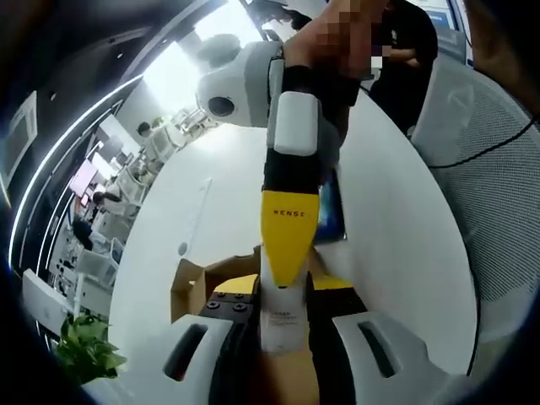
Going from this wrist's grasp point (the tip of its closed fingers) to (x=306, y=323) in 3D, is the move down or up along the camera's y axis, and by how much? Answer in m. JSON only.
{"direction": "down", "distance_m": 0.023}

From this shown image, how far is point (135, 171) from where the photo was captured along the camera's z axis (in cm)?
222.3

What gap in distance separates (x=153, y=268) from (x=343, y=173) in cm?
58.9

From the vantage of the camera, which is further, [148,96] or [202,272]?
[148,96]

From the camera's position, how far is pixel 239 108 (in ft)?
0.420

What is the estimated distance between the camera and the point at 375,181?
0.962ft

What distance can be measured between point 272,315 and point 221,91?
6.02 inches

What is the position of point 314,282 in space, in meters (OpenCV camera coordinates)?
(0.021, 0.049, 0.092)

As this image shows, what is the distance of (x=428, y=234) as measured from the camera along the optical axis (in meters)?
0.194

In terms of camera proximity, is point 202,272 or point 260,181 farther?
point 260,181

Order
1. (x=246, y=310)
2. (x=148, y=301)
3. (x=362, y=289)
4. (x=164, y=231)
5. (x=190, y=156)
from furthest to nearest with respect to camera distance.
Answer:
(x=190, y=156), (x=164, y=231), (x=148, y=301), (x=362, y=289), (x=246, y=310)

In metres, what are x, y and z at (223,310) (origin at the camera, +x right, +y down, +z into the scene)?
(-0.023, 0.049, 0.063)

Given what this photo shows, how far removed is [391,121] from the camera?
0.364 metres

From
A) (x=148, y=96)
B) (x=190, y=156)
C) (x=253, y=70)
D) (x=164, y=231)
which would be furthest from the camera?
(x=148, y=96)

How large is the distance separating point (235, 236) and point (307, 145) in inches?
12.66

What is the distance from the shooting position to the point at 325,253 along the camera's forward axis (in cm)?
26.1

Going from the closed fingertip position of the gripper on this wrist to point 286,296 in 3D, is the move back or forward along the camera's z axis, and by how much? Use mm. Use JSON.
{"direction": "back", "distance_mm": 35}

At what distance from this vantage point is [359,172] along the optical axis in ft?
1.052

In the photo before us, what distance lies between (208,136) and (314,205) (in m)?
0.920

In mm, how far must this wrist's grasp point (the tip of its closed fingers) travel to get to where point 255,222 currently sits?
243

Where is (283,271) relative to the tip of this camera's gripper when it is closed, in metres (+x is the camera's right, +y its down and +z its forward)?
(0.006, -0.015, -0.045)

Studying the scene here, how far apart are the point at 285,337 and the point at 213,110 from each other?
0.558 feet

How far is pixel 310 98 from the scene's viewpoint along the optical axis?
7.7 centimetres

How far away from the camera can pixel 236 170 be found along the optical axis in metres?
0.517

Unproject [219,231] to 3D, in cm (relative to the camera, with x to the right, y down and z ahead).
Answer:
(-13.4, 8.3, 39.3)

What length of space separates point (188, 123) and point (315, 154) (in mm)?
4483
